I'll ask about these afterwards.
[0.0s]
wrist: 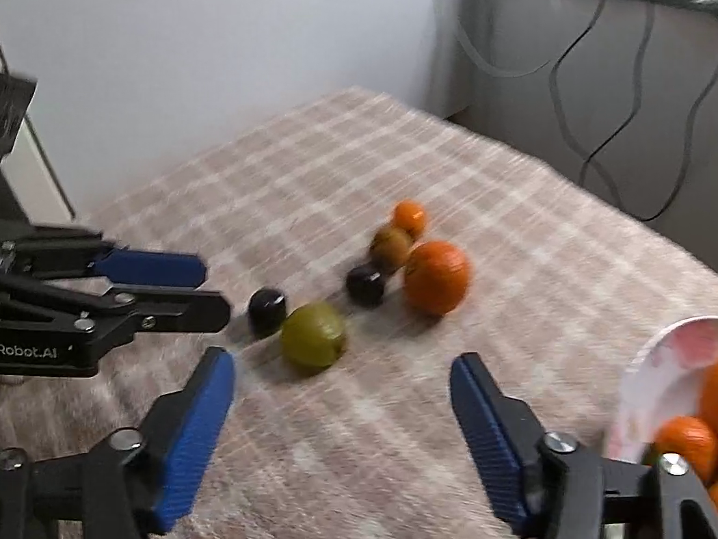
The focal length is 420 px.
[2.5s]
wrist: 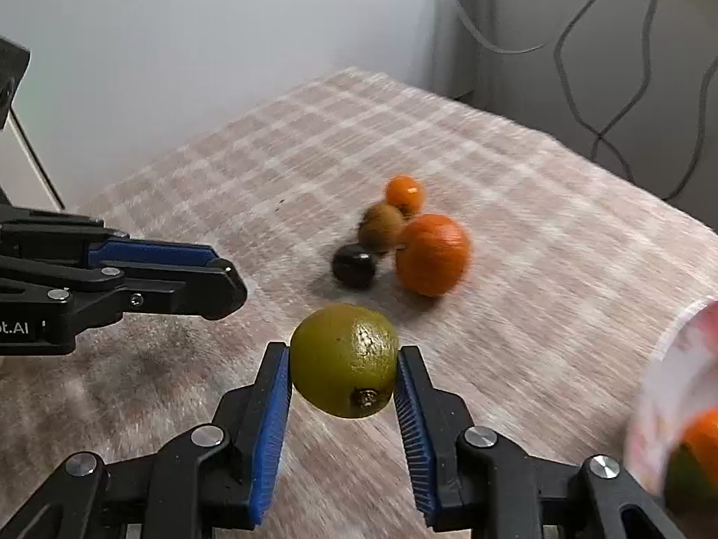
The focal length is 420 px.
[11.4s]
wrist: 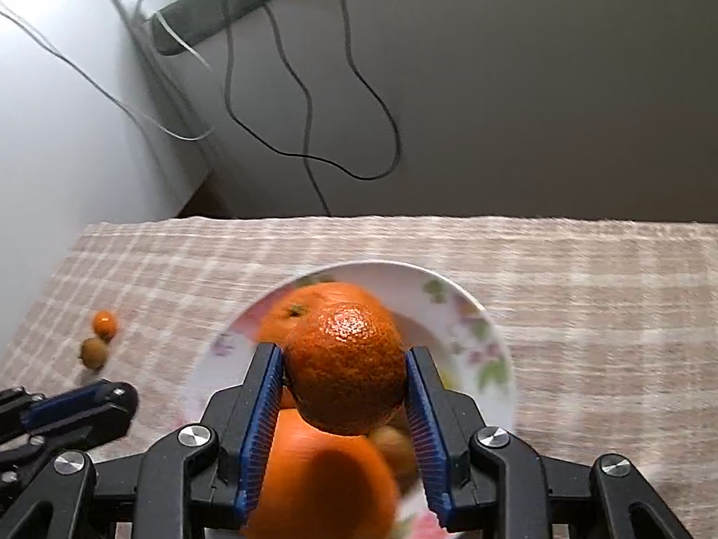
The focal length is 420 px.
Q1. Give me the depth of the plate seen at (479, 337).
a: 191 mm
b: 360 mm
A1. a: 191 mm

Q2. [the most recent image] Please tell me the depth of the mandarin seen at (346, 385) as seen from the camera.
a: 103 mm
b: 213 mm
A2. a: 103 mm

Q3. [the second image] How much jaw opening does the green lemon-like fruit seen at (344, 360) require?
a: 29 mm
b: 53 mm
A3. a: 29 mm

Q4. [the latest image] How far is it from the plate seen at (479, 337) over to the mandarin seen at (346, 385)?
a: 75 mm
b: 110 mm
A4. b: 110 mm

